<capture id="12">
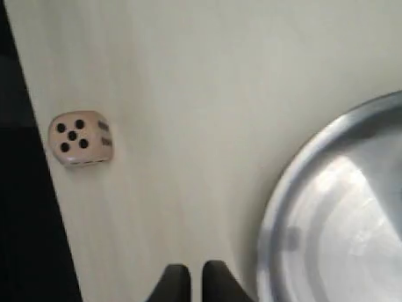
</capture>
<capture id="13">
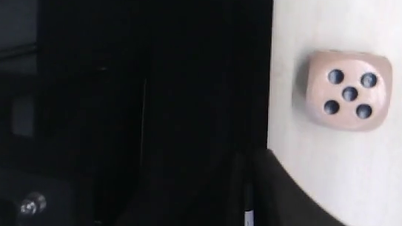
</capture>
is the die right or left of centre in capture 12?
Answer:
left
